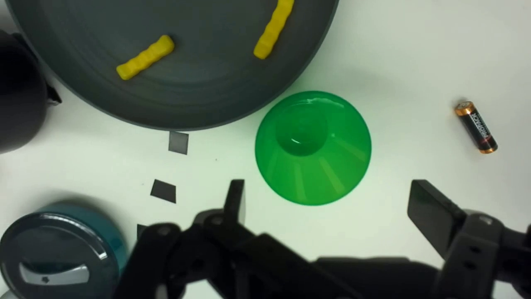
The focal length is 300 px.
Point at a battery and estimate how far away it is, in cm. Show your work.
Pixel: (467, 112)
Edges: (461, 102), (492, 152)
Size in pixels = sqrt((492 - 461)^2 + (152 - 102)^2) = 59 px
Actual size: about 5.0 cm
Depth = focal length * actual size / size in pixels = 300 * 5.0 / 59 = 25.4 cm
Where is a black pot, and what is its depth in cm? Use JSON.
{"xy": [28, 96], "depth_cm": 23.7}
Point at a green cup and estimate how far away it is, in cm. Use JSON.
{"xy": [312, 150], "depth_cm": 26.6}
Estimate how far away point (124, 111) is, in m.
0.24
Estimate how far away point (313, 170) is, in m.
0.24
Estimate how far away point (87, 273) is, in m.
0.28
